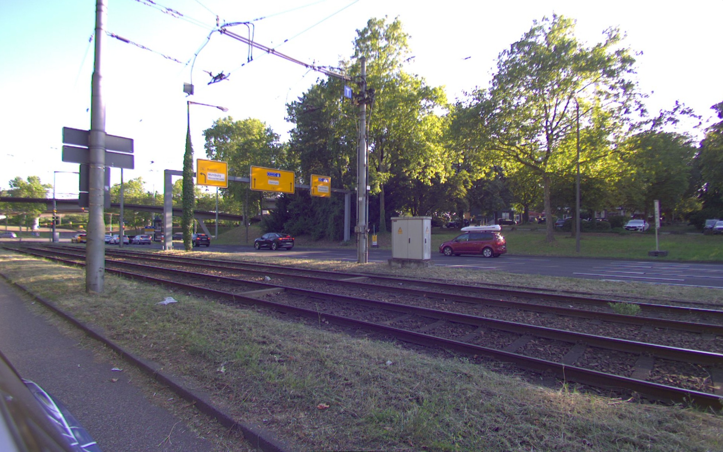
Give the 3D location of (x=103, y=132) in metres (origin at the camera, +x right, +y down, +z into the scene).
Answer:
(-5.63, -2.00, 8.39)

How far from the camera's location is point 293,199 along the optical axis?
175 ft

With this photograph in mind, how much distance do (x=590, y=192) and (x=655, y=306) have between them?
95.4 ft

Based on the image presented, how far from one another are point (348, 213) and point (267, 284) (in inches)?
1201

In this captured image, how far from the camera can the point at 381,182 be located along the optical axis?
36.8m

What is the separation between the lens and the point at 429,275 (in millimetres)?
11746

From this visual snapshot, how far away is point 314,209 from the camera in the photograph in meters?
48.4

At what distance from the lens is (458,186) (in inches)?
1770

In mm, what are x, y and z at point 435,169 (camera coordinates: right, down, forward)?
(7966, -5338, 37505)

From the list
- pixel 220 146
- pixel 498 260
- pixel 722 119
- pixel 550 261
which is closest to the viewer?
pixel 550 261

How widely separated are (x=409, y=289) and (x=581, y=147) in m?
22.7

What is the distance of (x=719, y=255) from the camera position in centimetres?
2070

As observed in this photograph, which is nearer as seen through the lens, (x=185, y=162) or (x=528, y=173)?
(x=185, y=162)

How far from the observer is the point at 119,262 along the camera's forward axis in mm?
20110

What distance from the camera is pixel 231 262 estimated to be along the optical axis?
18.9 meters

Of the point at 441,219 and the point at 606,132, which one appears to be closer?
the point at 606,132

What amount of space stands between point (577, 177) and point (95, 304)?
33911mm

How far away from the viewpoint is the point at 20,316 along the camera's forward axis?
21.8 feet

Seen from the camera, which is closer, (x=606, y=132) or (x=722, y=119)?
(x=606, y=132)

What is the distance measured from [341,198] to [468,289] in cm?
3669

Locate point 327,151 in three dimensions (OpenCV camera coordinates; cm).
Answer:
(-329, -815, 4323)

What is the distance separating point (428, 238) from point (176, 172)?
21.8 meters

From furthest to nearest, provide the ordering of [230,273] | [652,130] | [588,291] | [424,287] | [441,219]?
[441,219] > [652,130] > [230,273] > [424,287] > [588,291]
